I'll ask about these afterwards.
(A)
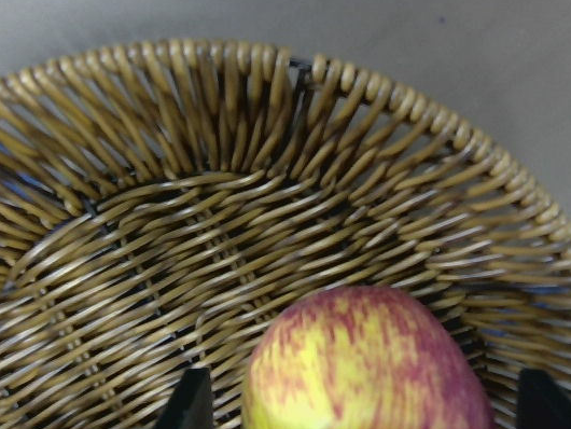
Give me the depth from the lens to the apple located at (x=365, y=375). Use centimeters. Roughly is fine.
11 cm

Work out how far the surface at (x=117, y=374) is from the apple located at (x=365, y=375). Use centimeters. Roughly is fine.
9 cm

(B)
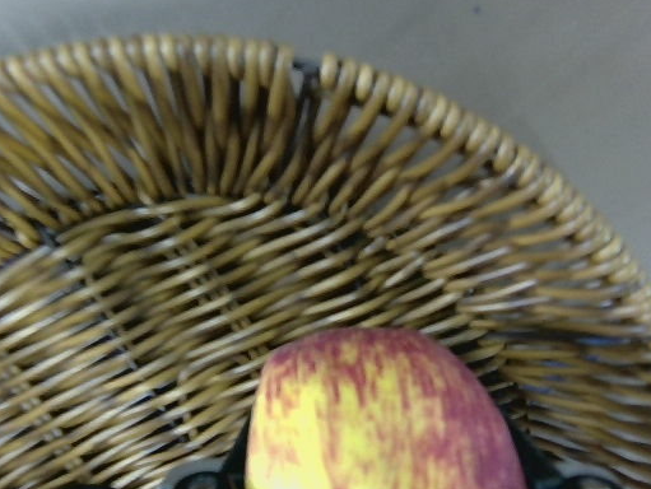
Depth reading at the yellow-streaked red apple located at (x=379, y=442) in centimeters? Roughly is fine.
12 cm

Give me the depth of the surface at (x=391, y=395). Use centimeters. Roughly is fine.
12 cm

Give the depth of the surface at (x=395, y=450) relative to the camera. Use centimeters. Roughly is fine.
11 cm

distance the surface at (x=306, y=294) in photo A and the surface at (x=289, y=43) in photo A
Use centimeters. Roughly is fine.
8 cm

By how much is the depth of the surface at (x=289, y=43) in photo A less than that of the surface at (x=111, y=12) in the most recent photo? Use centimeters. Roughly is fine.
3 cm

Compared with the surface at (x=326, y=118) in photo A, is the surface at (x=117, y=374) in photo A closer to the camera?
no

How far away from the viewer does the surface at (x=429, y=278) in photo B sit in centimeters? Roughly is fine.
18 cm

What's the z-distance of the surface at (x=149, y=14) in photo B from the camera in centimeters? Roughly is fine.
18 cm

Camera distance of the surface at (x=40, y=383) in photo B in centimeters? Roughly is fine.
18 cm

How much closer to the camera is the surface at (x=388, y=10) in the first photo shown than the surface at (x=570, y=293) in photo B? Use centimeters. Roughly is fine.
3 cm

